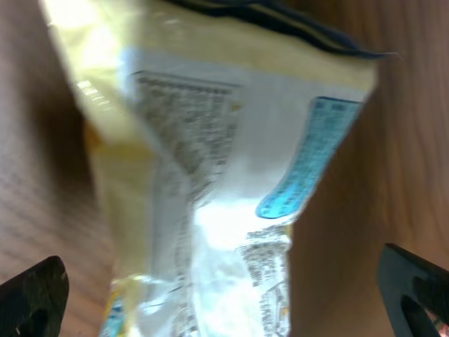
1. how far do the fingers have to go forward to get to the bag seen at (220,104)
Approximately 2.7 centimeters
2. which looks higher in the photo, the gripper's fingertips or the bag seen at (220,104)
The bag seen at (220,104)
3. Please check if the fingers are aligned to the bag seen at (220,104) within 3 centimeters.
No
